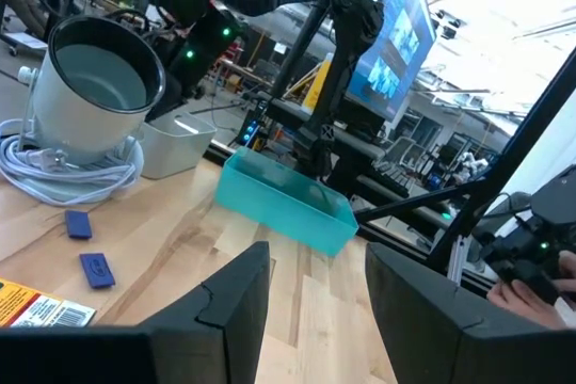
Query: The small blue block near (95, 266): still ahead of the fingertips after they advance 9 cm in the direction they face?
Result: Yes
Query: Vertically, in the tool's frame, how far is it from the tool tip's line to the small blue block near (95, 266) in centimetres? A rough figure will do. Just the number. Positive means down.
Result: +10
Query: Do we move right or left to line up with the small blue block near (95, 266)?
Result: left
